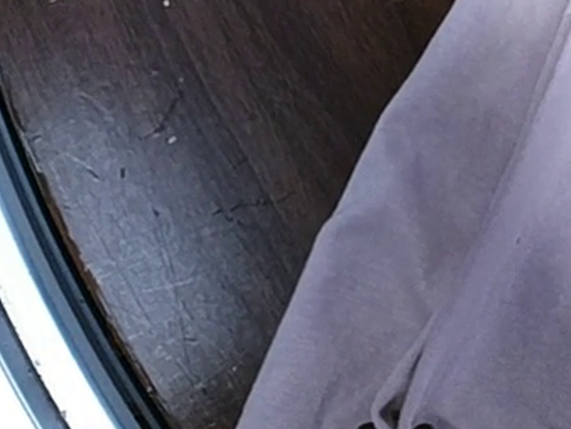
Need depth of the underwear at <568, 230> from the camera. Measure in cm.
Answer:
12.1 cm
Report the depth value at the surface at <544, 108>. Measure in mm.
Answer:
122 mm
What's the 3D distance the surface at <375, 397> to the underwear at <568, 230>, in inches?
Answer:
2.3 in
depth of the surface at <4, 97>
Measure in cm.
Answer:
13.0 cm
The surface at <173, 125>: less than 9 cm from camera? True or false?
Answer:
false
